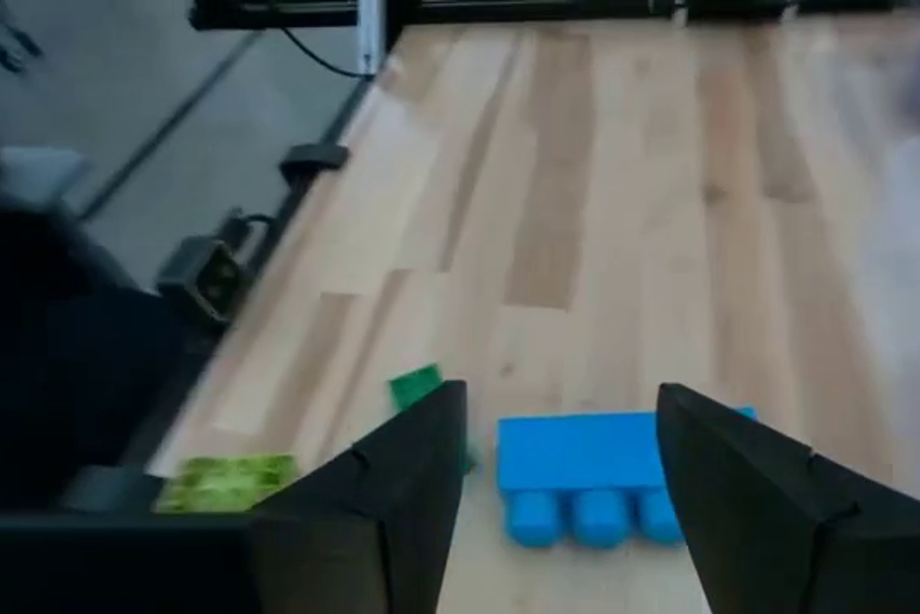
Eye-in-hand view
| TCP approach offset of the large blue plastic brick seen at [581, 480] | 12.3 cm. |
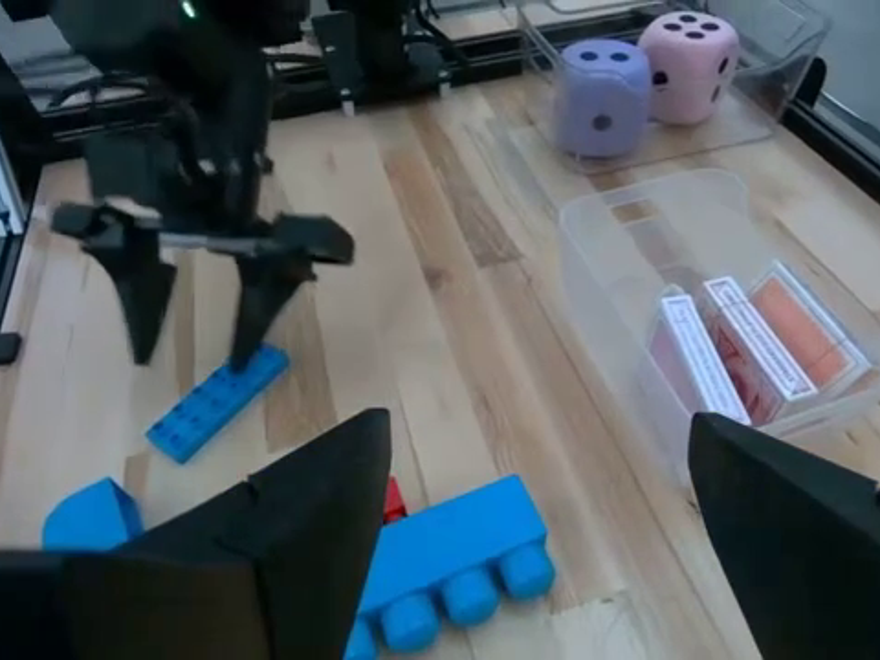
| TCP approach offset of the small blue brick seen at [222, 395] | 25.8 cm. |
